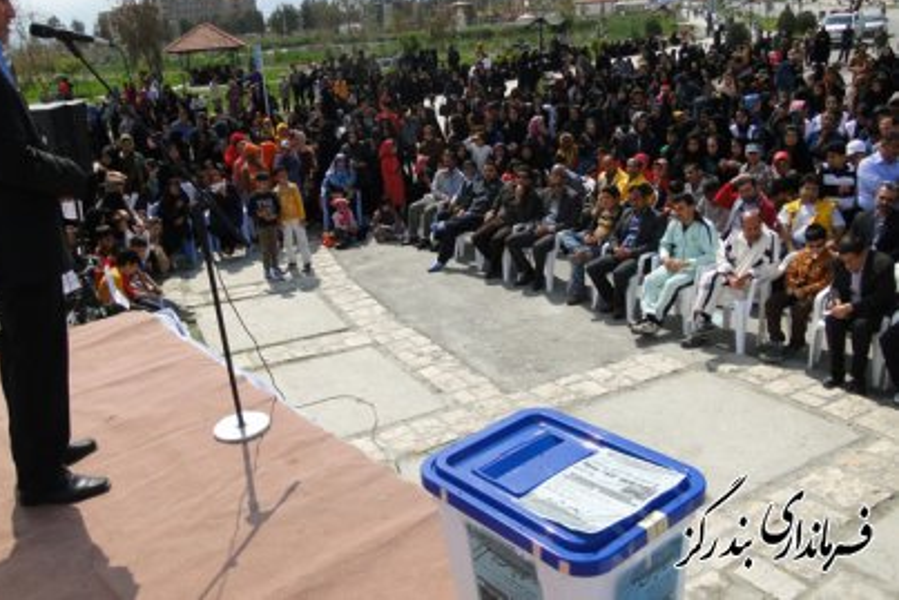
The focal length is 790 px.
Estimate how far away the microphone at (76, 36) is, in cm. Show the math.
Opposite edges: (29, 32), (113, 44)
Physical span parallel to the image plane ~ 31.8 cm
Apparent span = sqrt((113 - 29)**2 + (44 - 32)**2) = 85 px
Distance from the camera = focal length * physical span / apparent span = 790 * 31.8 / 85 = 295.6 cm
